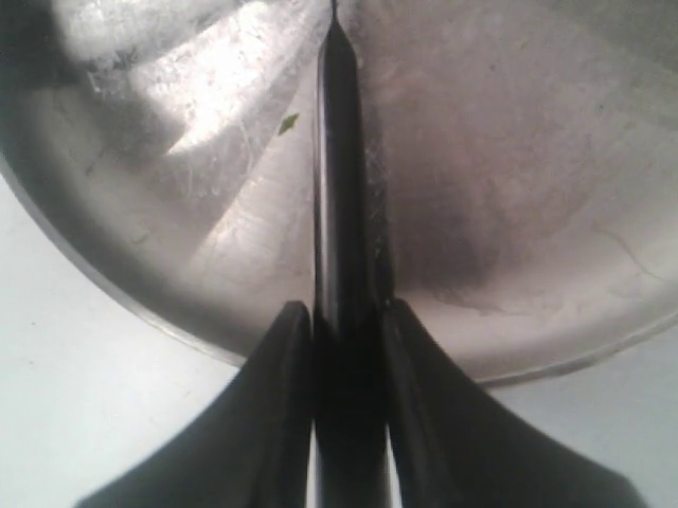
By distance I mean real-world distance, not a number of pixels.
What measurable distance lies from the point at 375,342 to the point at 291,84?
0.268 feet

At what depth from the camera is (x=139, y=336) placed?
176 mm

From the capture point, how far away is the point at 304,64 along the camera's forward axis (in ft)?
0.482

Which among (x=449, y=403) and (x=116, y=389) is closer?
(x=449, y=403)

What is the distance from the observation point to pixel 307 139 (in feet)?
0.495

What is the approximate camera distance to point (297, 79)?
14.8 centimetres

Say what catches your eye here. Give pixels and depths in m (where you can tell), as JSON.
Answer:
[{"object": "plate", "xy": [487, 159]}, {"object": "black knife", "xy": [339, 159], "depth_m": 0.140}]

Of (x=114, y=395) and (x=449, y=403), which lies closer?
(x=449, y=403)

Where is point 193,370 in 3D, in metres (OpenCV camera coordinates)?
(-0.047, 0.046, 0.172)

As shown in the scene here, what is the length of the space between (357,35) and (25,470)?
0.182 metres

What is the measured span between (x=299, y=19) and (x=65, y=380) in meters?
0.142

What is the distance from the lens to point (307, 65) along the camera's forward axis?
0.147m

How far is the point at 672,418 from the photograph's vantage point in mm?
137

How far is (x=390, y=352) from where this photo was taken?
9.6 cm

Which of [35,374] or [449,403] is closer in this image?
[449,403]

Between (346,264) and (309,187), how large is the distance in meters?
0.030

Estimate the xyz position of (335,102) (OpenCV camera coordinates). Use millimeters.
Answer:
(-1, -35, 144)

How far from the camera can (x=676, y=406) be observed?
137 millimetres
